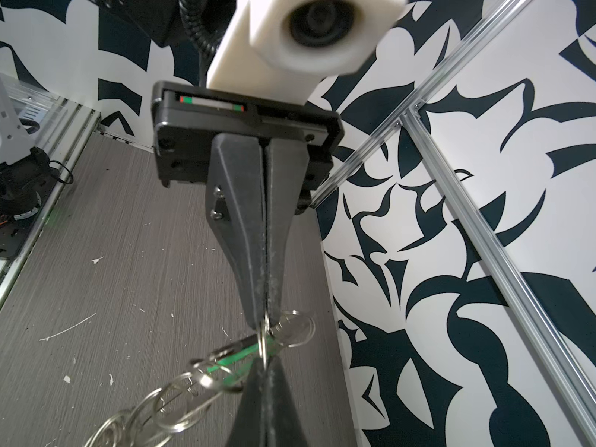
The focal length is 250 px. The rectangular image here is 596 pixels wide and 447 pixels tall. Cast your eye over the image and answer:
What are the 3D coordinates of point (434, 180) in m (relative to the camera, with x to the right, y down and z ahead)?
(0.316, -0.093, 0.639)

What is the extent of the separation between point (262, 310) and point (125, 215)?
56.0cm

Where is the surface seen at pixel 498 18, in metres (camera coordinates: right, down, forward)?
(0.415, -0.403, 0.593)

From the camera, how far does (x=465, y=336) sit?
0.52 meters

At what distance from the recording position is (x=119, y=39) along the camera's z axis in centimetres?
50.3

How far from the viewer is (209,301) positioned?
1.768 ft

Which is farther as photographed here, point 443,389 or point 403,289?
point 403,289

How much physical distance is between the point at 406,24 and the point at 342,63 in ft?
2.14

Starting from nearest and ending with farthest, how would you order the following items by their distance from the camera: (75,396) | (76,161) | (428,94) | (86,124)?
(75,396) < (76,161) < (86,124) < (428,94)

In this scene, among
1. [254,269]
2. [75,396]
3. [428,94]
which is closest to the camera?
[254,269]

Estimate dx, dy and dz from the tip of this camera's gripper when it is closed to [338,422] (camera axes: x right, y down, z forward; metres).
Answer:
(0.101, 0.376, 0.491)

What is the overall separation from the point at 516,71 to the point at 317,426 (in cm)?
79.1

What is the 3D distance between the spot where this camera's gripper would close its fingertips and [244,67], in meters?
0.12

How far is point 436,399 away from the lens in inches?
20.82

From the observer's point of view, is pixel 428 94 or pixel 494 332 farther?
pixel 428 94

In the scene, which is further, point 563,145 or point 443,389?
point 443,389

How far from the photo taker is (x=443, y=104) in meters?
0.67

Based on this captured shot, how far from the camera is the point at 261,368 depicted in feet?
0.27

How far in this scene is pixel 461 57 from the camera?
25.20 inches

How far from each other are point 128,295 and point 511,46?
0.90m

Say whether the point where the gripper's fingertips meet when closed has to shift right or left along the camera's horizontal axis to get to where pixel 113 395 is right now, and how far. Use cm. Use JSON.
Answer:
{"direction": "left", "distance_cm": 28.8}

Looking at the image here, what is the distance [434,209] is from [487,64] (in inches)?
12.11

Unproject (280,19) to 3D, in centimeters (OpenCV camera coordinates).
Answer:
(-0.5, -5.3, 7.0)

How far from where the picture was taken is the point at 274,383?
0.08 m

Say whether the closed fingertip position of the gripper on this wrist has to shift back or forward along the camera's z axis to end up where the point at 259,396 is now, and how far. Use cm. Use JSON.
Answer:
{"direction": "back", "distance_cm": 2.1}

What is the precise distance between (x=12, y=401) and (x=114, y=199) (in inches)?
14.34

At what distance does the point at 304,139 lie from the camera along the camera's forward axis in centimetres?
13.6
